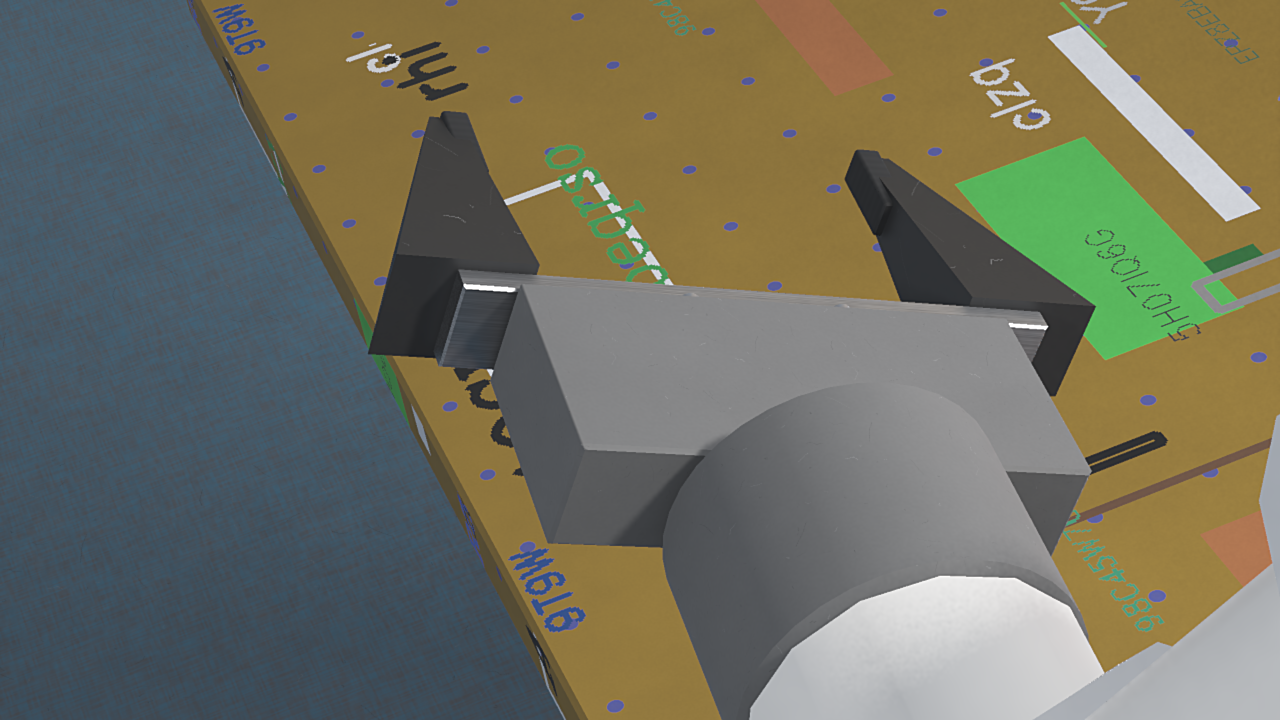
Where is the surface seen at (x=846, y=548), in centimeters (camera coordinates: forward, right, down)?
(54.8, 3.6, 3.3)

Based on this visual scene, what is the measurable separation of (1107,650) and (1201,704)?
0.519m

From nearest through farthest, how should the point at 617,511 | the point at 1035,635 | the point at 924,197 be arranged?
the point at 1035,635
the point at 617,511
the point at 924,197

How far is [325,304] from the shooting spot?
2.575 metres

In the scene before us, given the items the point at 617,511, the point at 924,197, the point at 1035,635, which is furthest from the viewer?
the point at 924,197

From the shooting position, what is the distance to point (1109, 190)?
1.148 m

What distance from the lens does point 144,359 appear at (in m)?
2.557

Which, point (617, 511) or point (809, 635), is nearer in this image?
point (809, 635)

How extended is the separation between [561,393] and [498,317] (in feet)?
0.118

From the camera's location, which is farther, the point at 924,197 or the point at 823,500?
the point at 924,197

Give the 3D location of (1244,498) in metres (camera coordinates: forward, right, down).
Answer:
(1.011, 0.197, 0.045)

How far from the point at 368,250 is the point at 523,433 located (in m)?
0.596

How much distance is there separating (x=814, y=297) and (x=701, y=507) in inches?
3.18

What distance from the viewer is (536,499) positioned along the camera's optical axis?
1.959 feet

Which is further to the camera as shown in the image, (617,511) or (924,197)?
(924,197)

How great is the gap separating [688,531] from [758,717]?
4.7 cm

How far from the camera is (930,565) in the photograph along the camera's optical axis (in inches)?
21.36

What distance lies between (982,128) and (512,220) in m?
0.581

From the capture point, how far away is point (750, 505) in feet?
1.858

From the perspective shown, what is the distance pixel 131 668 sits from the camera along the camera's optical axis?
2.272 meters

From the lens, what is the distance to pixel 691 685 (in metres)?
0.986

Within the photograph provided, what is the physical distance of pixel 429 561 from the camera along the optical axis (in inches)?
90.93

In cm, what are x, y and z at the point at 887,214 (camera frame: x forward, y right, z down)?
(69.5, 5.5, -3.3)
